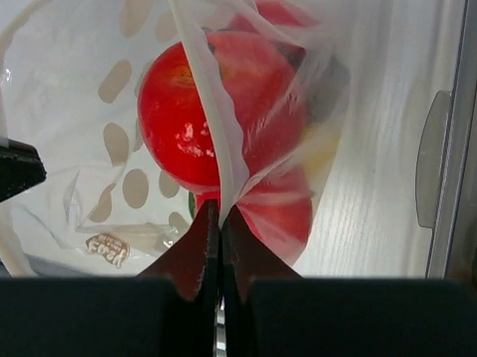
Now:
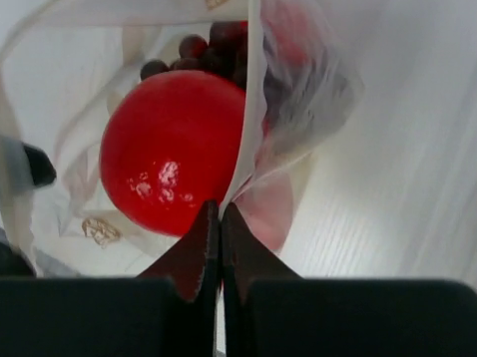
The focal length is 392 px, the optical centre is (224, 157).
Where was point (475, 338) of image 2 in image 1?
on the gripper
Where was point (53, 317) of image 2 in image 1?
on the gripper
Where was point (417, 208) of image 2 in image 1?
[364, 124]
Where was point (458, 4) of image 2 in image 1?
out of view
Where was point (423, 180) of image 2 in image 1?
[363, 97]
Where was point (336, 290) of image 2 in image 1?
on the gripper
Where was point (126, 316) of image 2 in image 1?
on the gripper
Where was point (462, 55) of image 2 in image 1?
out of view
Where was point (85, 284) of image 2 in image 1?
on the gripper
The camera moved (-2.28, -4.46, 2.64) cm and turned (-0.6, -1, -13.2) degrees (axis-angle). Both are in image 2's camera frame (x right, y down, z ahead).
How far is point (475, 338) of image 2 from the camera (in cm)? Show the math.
In image 1: it moves with the camera, so can't triangulate
Depth by eye ≈ 3.1 cm
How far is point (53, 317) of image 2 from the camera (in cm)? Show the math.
In image 1: it moves with the camera, so can't triangulate
Depth by eye ≈ 3.2 cm
